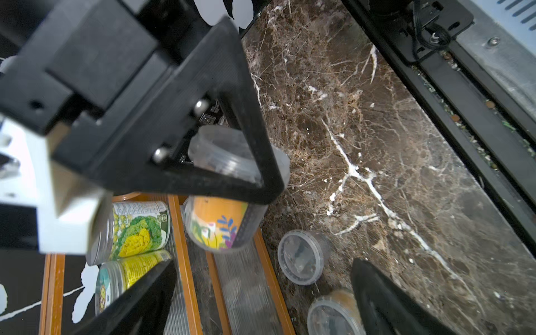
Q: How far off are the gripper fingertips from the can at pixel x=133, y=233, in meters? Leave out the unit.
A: 0.279
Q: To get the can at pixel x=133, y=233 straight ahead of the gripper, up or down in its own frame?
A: down
